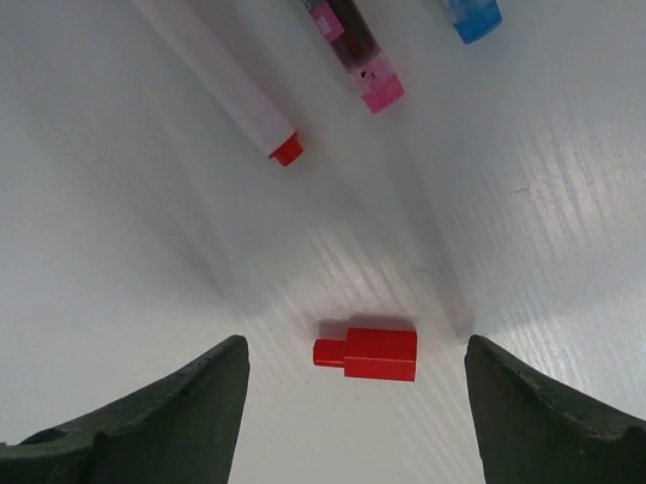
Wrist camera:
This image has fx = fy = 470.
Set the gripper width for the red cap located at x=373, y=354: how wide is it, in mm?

16mm

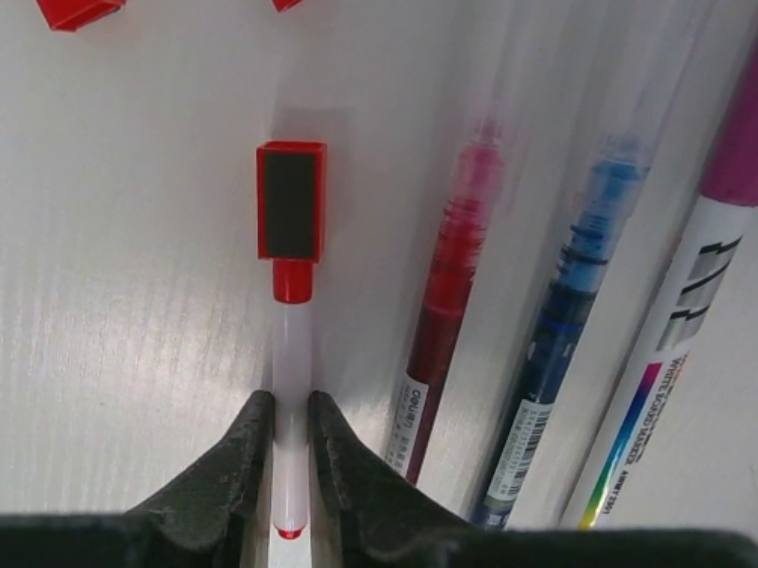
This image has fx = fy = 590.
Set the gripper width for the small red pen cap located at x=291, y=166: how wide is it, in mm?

13mm

